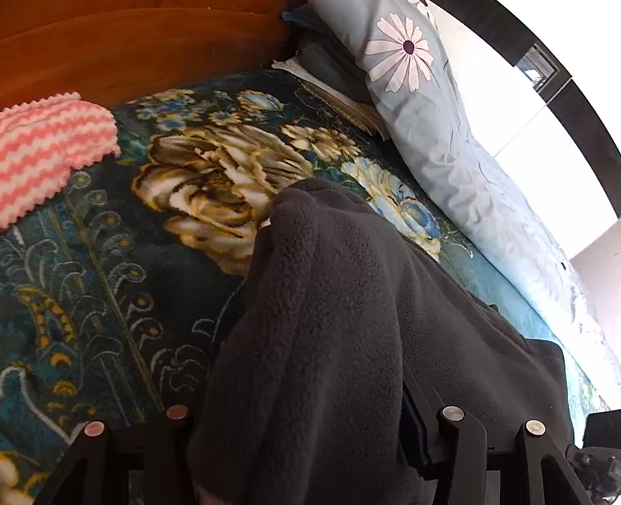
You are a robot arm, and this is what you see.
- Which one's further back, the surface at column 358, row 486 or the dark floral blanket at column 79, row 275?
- The dark floral blanket at column 79, row 275
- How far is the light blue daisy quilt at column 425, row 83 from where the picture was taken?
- Around 14.3 inches
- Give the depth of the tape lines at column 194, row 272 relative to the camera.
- I can't find the tape lines in this picture.
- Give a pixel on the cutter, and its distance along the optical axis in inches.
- I don't see the cutter anywhere in the frame.
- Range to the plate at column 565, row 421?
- The camera can't see the plate from here.
